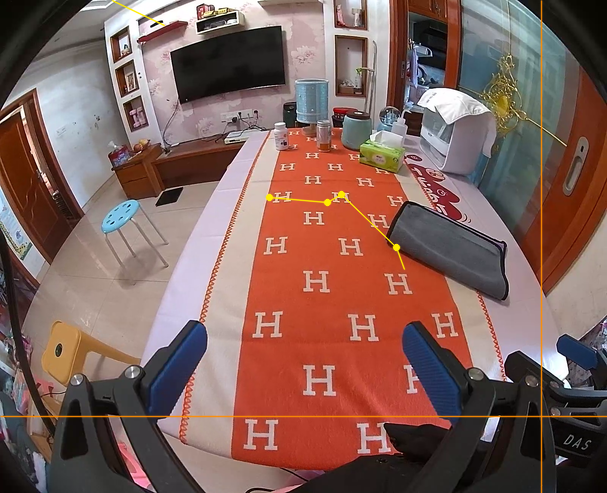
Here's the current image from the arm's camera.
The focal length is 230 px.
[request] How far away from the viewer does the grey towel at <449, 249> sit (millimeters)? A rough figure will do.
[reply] 429 millimetres
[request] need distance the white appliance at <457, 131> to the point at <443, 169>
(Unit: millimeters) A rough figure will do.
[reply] 162 millimetres
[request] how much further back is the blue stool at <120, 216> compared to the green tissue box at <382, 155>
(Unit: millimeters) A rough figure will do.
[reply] 456 millimetres
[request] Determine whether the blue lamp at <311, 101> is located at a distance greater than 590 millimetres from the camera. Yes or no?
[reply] yes
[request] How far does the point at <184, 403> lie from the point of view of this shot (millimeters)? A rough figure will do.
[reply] 261 millimetres
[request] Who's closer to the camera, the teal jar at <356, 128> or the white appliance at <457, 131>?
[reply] the white appliance
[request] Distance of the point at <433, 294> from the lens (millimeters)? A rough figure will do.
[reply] 372 millimetres
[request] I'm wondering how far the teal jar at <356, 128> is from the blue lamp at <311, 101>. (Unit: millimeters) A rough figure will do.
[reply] 222 millimetres
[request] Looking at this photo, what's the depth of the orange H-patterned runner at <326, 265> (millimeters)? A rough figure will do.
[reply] 429 millimetres
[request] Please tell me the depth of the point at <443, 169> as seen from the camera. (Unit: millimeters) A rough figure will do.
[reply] 670 millimetres
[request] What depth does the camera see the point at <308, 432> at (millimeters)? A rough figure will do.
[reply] 241 millimetres
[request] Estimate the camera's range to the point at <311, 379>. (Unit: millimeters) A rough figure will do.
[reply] 292 millimetres
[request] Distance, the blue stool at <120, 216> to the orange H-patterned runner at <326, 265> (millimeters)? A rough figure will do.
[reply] 1360 millimetres
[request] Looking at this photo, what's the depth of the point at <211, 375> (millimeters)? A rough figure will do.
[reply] 295 millimetres
